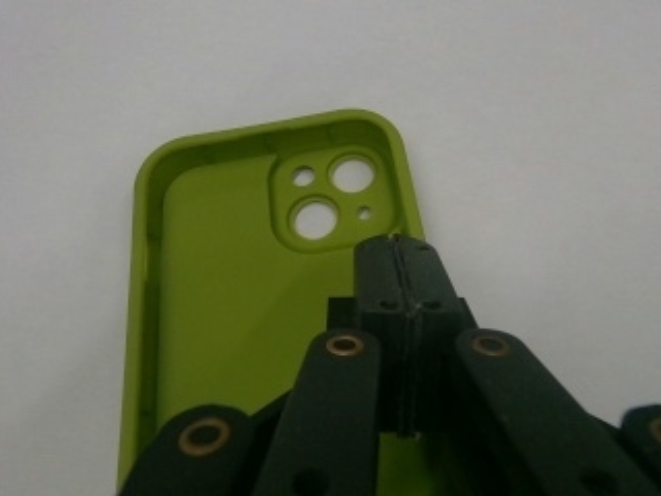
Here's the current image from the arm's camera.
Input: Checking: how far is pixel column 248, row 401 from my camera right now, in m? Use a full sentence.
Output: The estimated depth of pixel column 248, row 401 from the camera is 0.099 m.
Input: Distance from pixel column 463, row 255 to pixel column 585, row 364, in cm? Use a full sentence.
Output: The real-world distance between pixel column 585, row 364 and pixel column 463, row 255 is approximately 3.9 cm.
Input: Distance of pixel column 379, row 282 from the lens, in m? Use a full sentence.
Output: The distance between the lens and pixel column 379, row 282 is 0.080 m.
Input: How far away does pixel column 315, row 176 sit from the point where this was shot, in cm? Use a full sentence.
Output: The estimated depth of pixel column 315, row 176 from the camera is 12.5 cm.
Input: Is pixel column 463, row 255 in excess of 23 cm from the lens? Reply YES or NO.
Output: NO
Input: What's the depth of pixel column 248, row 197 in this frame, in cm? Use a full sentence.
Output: Seen from the camera, pixel column 248, row 197 lies at a depth of 12.3 cm.
